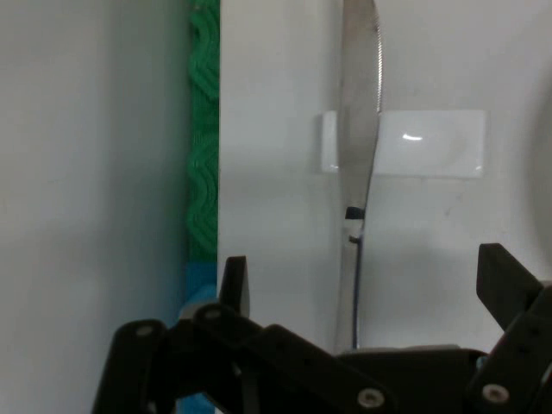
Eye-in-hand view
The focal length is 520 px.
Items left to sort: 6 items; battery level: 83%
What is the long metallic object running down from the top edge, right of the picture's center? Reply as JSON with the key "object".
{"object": "knife"}
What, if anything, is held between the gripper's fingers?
Nothing appears to be held between the gripper's fingers, which are open and spread apart.
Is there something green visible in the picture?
Yes, there is a green textured item on the left side.
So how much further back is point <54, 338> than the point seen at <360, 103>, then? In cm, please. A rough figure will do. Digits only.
16
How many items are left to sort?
There are 6 items left to sort.
